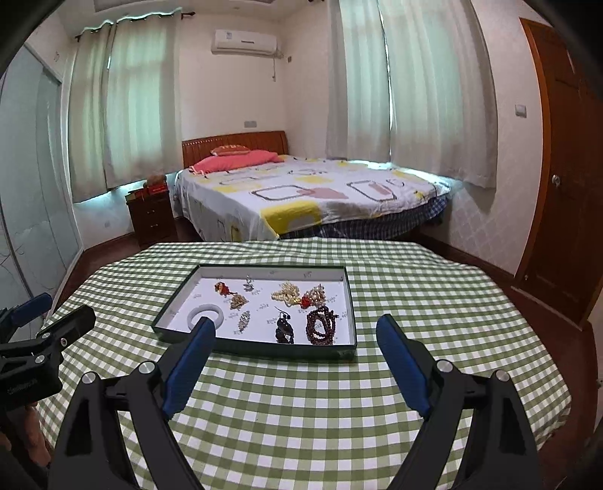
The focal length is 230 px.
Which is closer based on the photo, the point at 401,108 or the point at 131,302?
the point at 131,302

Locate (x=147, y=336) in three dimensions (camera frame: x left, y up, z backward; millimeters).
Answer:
(270, -141, -344)

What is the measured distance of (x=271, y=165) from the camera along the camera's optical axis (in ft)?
6.592

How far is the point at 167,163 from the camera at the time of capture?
2.055 m

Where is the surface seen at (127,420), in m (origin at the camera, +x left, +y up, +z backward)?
(0.229, -0.222, -0.194)

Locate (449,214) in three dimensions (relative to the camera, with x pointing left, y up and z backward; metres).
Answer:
(-1.165, 0.331, -1.419)

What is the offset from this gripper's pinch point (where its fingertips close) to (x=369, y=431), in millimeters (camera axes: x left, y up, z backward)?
(-87, -164, -73)

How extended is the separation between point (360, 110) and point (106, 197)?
2687 mm

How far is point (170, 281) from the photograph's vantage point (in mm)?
505

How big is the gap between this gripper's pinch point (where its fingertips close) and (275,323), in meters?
0.261

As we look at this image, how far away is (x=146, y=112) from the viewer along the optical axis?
5.561 feet

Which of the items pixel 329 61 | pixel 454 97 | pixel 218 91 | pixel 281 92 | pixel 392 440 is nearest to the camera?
pixel 392 440

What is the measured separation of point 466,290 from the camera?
41.1 centimetres

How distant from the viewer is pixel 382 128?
158.3 cm

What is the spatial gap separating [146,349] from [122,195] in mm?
2427

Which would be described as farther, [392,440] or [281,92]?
[281,92]

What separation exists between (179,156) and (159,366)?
2587 millimetres

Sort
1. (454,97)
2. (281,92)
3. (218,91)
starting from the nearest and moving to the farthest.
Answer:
(454,97)
(218,91)
(281,92)

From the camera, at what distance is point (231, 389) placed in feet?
0.870

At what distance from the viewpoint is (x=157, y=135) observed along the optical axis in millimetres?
1883

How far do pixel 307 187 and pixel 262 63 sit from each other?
2569 mm

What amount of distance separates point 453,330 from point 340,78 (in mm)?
2288

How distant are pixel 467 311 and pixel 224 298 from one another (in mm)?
492

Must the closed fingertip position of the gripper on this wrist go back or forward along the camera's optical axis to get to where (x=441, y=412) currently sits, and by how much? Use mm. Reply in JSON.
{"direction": "back", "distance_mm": 82}

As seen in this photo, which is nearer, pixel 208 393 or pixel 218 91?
pixel 208 393

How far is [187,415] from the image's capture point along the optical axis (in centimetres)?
22.2

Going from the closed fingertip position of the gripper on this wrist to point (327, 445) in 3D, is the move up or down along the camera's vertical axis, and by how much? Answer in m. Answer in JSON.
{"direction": "down", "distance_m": 0.172}
